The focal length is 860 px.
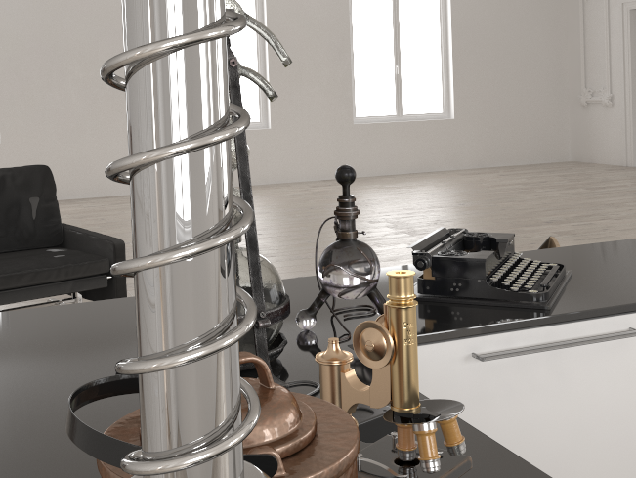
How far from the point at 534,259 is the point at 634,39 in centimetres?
1212

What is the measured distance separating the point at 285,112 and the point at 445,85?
2.85 m

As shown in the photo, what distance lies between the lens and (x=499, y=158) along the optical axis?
14.3m

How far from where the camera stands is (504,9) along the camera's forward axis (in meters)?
14.0

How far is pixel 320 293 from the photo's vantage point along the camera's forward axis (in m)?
1.66

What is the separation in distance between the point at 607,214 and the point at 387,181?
432cm

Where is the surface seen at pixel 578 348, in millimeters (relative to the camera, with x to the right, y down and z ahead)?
(513, 211, 1768)

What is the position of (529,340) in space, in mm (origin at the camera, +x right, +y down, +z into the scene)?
(405, 191, 1720)

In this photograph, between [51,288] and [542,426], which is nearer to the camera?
[542,426]

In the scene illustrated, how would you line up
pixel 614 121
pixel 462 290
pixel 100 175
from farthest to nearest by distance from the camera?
pixel 614 121, pixel 100 175, pixel 462 290

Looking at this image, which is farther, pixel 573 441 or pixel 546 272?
pixel 546 272

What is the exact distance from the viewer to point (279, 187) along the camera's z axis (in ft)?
40.6

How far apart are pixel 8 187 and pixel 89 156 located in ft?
22.9

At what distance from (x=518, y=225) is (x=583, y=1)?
7204 millimetres

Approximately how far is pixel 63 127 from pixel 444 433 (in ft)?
37.9

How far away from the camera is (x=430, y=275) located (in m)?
1.88

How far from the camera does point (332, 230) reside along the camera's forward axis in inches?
332

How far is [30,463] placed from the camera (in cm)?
112

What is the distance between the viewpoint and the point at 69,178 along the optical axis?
11767 millimetres

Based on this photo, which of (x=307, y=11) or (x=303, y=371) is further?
(x=307, y=11)

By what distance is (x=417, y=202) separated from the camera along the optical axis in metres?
10.2

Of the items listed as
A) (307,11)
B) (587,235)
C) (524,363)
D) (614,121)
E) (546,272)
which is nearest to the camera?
(524,363)

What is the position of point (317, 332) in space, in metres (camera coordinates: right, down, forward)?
(0.00, 0.17, 1.66)
